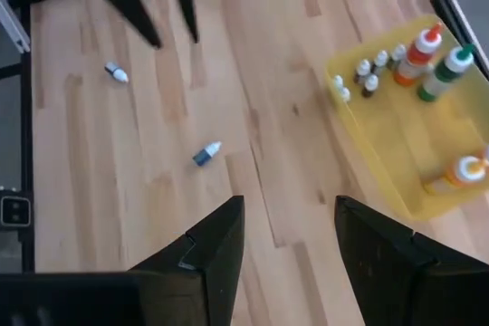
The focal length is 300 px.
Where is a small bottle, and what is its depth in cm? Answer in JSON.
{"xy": [456, 62], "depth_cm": 37.0}
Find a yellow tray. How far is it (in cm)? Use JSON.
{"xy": [412, 134], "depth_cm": 44.7}
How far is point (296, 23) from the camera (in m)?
0.517
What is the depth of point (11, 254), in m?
0.448
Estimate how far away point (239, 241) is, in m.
0.094
